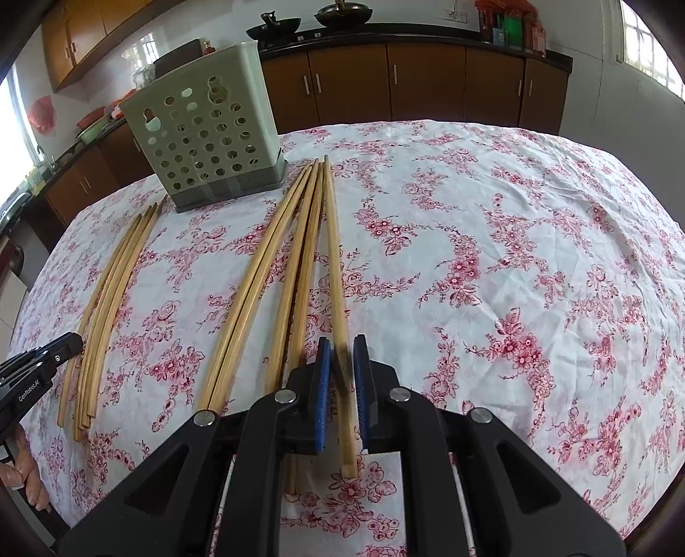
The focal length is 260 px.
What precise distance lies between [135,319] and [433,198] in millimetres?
255

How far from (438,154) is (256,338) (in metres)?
0.24

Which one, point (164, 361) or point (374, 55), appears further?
point (374, 55)

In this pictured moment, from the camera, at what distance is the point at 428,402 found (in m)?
0.07

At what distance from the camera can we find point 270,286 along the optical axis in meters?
0.16

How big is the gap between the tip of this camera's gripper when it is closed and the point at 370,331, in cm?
1.7

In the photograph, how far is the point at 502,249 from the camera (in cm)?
15.5

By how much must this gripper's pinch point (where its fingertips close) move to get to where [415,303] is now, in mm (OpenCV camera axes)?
(38, -23, 10)

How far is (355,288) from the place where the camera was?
0.15 meters

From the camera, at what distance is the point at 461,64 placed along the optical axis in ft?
2.89

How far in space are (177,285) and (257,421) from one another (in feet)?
0.49

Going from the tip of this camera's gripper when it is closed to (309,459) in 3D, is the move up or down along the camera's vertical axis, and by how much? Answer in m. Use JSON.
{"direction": "down", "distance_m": 0.043}

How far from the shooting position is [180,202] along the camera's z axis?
9.08 inches

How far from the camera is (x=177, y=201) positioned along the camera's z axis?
229 mm

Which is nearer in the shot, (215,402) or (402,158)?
(215,402)

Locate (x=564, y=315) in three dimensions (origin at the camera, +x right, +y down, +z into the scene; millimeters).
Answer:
(134, 23, 116)

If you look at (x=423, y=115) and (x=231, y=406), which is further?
(x=423, y=115)

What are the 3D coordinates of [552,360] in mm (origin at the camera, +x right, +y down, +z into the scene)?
(112, 44, 103)

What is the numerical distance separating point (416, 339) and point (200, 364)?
120 millimetres

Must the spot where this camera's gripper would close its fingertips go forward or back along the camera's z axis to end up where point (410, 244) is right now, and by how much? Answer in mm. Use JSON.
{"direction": "forward", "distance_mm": 37}

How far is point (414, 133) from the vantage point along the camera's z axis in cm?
28.2

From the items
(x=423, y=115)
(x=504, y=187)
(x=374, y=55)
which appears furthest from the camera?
(x=423, y=115)

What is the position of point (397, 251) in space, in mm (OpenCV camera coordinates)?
(35, -17, 164)

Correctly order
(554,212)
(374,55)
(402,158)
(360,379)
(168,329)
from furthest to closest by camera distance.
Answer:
(374,55) → (402,158) → (554,212) → (168,329) → (360,379)

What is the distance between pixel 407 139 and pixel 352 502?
1.069 feet

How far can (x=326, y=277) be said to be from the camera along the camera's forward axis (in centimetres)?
15.8

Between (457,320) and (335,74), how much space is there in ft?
4.26
